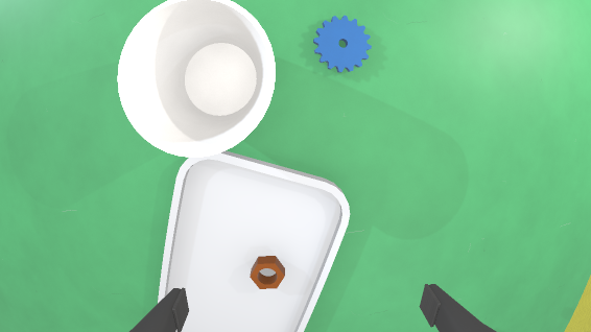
the gear seen at column 345, row 34 z distance from camera: 23 cm.
camera range to the nut seen at column 265, row 279: 27 cm.
the gear seen at column 345, row 34 distance from the tray seen at column 230, row 238: 19 cm.
the cup seen at column 196, row 75 camera range: 23 cm.
camera-to-spot at pixel column 547, row 242 distance: 29 cm.
